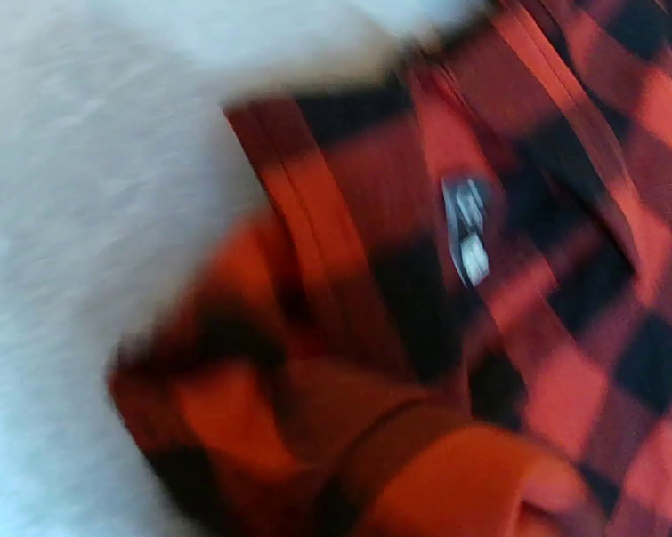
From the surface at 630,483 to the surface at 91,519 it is 21.7 centimetres.
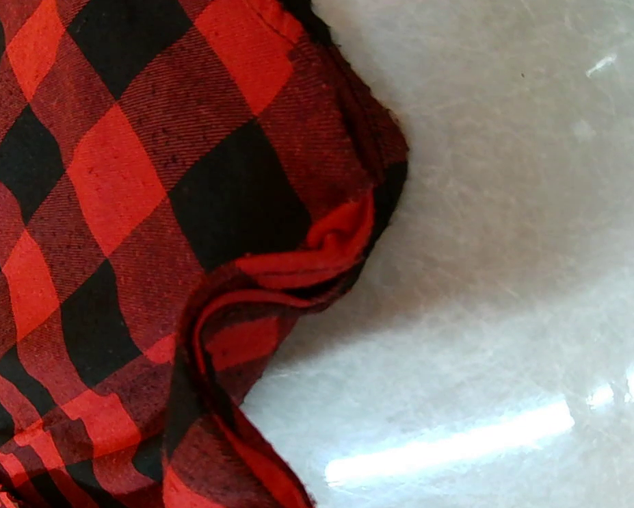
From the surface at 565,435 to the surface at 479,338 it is 4.2 centimetres.
